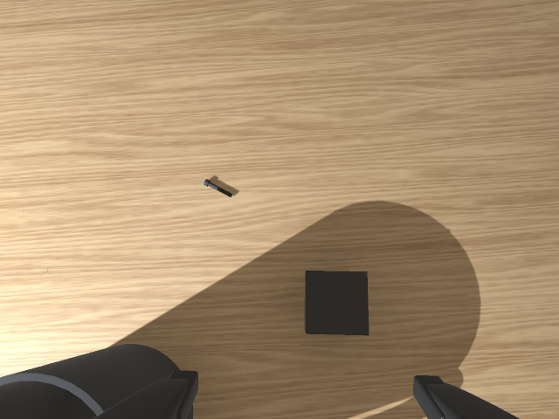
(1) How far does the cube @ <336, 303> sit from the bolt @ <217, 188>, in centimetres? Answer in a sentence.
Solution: distance from the bolt @ <217, 188> to the cube @ <336, 303> is roughly 11.3 cm
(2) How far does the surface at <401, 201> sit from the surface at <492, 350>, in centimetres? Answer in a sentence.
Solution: distance from the surface at <492, 350> to the surface at <401, 201> is roughly 10.9 cm
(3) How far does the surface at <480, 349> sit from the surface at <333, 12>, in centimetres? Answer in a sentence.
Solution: distance from the surface at <333, 12> to the surface at <480, 349> is roughly 26.0 cm
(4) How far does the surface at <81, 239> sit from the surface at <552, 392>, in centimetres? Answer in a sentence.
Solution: distance from the surface at <552, 392> to the surface at <81, 239> is roughly 31.9 cm
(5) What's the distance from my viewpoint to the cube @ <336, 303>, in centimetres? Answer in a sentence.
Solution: The range from the camera to the cube @ <336, 303> is 22.5 cm.
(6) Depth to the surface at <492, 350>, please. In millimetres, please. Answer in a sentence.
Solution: Relative to the camera, the surface at <492, 350> sits at a depth of 249 mm.
